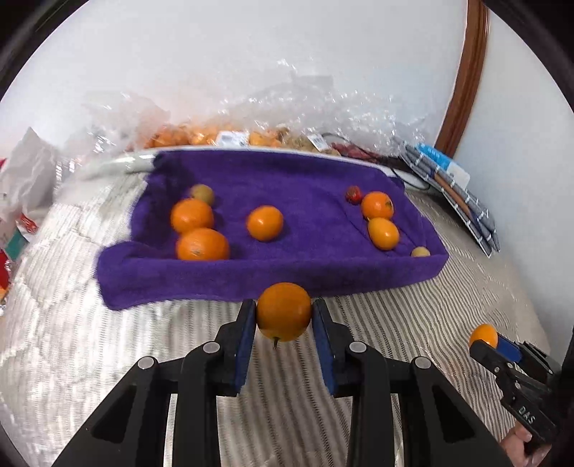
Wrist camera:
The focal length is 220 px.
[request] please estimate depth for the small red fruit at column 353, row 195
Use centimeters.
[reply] It's roughly 28.4 cm from the lens.
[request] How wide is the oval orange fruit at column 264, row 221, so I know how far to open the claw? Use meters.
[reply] Probably around 0.036 m.
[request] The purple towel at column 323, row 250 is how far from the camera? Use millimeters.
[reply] The camera is 224 mm from the purple towel at column 323, row 250.
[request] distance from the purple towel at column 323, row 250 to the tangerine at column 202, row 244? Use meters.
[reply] I get 0.122 m.
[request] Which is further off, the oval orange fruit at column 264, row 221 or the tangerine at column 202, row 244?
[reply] It would be the oval orange fruit.
